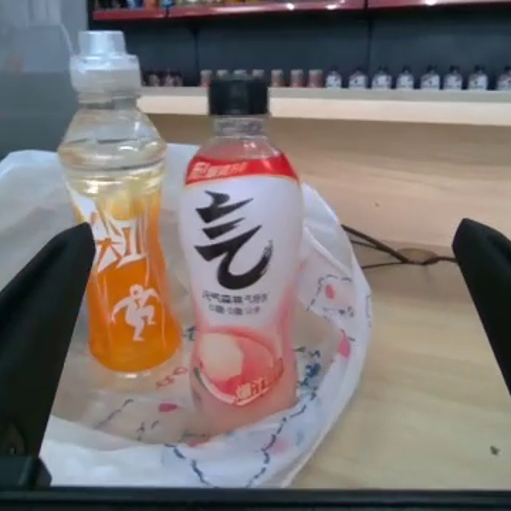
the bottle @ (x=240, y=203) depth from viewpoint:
0.214 meters
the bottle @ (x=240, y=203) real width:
0.059 meters
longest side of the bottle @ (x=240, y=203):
0.185 meters
